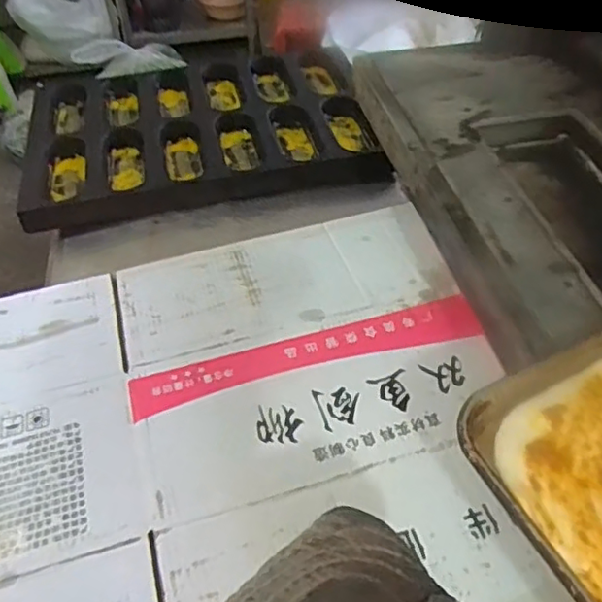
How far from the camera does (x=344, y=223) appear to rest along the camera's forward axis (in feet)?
2.646

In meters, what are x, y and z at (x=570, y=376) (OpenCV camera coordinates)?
(0.193, 0.054, 0.440)

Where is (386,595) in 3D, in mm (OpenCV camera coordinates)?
(42, 145, 301)

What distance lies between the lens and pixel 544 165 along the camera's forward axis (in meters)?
0.726

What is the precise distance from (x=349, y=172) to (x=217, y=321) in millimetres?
413

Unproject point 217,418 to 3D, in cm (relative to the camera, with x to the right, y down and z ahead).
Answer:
(-8.3, 11.6, 60.8)

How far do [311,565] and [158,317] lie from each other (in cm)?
43.7

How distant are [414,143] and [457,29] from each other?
3.069ft

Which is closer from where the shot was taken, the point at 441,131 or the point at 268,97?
the point at 441,131

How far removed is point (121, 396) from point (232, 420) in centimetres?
12.2

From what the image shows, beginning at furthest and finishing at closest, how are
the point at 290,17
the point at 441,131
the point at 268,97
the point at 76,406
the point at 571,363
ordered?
the point at 290,17 → the point at 268,97 → the point at 441,131 → the point at 76,406 → the point at 571,363

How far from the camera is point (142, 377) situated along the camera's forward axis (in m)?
0.648

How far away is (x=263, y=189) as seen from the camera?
3.280 feet

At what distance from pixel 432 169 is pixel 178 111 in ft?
2.346

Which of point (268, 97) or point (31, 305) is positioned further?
point (268, 97)

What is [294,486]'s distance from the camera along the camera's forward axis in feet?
1.817

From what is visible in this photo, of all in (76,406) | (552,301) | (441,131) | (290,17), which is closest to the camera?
(552,301)

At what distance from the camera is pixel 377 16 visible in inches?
60.69

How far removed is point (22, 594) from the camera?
494 millimetres

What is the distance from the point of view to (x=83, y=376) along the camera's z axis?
2.139ft

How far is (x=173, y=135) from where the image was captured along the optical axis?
107.7cm

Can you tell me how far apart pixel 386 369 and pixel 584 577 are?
30.8 cm

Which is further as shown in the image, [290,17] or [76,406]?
[290,17]
